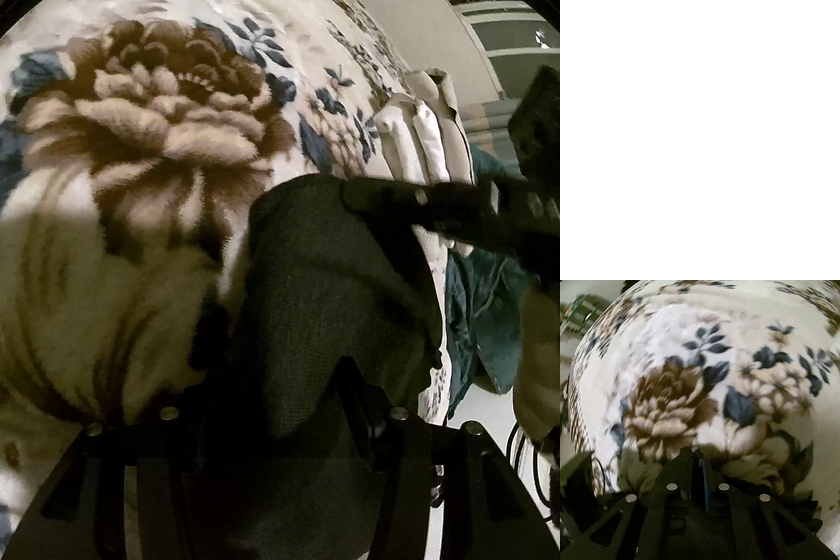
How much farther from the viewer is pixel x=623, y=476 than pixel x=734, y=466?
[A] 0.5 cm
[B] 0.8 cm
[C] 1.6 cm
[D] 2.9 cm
D

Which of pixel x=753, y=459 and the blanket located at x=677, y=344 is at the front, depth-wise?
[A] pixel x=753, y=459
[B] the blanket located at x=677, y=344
A

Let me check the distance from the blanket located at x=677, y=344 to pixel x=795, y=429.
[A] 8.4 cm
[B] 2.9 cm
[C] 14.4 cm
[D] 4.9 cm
C

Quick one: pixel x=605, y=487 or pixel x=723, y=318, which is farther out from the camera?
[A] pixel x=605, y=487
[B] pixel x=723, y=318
A

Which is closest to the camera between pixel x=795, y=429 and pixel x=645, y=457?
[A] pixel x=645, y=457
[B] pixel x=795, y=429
B

